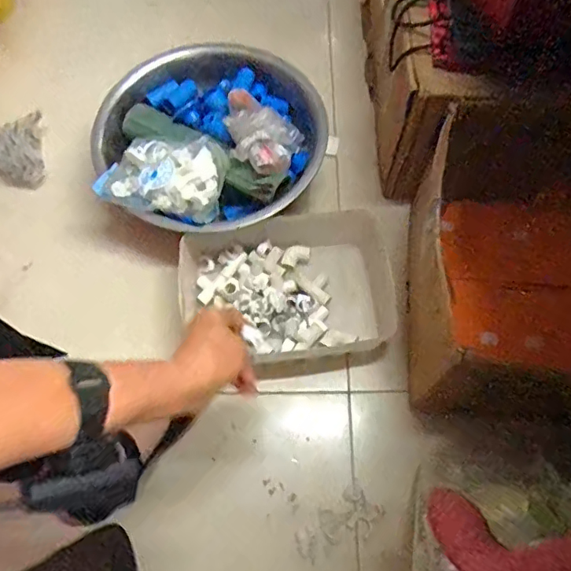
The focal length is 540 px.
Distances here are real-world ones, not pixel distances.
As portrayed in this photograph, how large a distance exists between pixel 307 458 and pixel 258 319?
20.2cm

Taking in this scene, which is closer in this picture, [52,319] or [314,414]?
[314,414]

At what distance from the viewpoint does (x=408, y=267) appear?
802 millimetres

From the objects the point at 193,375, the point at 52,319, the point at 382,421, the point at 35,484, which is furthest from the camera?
the point at 52,319

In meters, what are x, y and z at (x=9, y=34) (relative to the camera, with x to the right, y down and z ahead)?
(-0.615, -0.557, 1.195)

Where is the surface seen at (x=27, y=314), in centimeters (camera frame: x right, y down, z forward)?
(-39.7, 4.5, 82.7)

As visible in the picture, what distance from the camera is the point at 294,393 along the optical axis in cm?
75.5

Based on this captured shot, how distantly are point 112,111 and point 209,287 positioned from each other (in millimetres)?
320

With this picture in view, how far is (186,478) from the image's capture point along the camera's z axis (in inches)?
28.14

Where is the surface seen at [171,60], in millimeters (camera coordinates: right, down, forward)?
(-186, -365, 873)

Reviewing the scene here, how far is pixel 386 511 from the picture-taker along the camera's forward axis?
687 mm

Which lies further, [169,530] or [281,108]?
[281,108]

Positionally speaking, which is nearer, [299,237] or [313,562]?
[313,562]

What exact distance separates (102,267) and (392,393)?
1.581ft

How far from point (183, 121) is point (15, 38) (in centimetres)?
64.6

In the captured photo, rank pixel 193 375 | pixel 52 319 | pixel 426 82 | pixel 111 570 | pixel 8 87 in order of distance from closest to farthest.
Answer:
pixel 193 375, pixel 111 570, pixel 426 82, pixel 52 319, pixel 8 87

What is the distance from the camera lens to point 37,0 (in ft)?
4.015

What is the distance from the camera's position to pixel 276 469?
72.1cm

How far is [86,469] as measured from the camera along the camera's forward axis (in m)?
0.346

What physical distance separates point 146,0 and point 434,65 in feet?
3.417

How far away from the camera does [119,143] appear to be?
833mm

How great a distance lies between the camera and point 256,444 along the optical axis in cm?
73.5

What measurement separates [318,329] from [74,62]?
0.990 m
